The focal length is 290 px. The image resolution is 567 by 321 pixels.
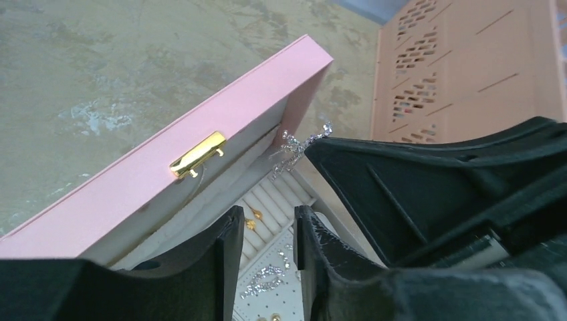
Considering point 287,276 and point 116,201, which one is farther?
point 287,276

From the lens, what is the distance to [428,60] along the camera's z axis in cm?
41.5

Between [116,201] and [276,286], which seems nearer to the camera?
[116,201]

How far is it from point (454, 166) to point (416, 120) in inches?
11.98

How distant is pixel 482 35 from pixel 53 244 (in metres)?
0.43

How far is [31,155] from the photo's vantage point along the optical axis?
1.072 feet

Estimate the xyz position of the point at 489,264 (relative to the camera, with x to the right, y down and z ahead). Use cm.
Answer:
(8.5, 4.3, 12.0)

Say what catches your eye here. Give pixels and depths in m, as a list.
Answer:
- gold stud [257, 215]: 0.335 m
- gold clasp [198, 154]: 0.153 m

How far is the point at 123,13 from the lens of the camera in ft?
1.31

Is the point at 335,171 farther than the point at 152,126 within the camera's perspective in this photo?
No

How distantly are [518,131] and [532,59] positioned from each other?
19.9 cm

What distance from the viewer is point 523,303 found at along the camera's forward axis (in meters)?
0.03

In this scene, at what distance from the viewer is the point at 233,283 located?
0.12 metres

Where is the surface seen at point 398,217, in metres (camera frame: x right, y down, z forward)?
(0.059, 0.028, 0.152)

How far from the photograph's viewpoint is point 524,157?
11.3 cm

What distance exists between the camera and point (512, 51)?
29.3cm

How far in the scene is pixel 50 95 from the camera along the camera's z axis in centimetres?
34.6

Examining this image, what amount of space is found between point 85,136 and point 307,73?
0.31m
